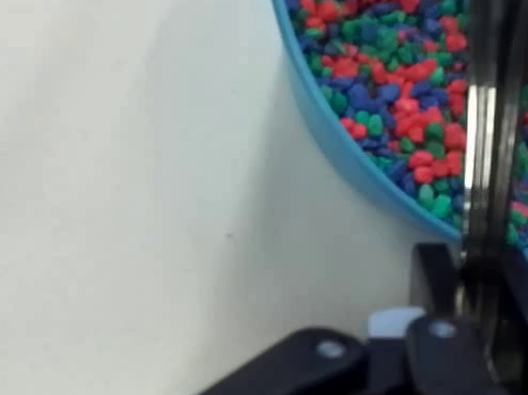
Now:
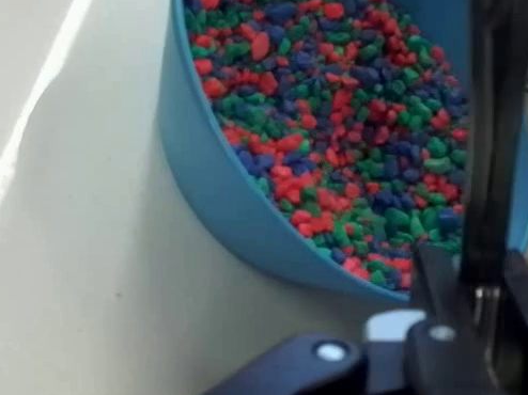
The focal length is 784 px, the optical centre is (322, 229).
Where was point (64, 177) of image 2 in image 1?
[180, 111]
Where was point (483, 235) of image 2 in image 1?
moved
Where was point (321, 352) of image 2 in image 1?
on the gripper
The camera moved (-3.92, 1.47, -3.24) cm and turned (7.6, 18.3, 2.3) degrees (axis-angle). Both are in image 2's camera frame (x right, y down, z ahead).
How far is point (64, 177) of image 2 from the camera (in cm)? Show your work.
Match in image 1: (180, 111)
Lens distortion: small
Without the rotation = (180, 111) rotated by (-7.6, -18.3, -2.3) degrees = (-105, 221)
Shift in x = -105 - 64 = -169 px
Pixels from centre = -105 - 322 = -427 px
Depth = (focal length × move right - pixels from centre × move ahead) / shift = (784 × (-3.92) - (-427) × (-3.24)) / (-169) = (-3073.28 - 1383.48) / (-169) = -4456.76 / (-169) = 26.4 cm
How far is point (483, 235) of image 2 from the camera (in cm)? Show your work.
Match in image 1: it moved, so can't triangulate
Depth ≈ 15.5 cm
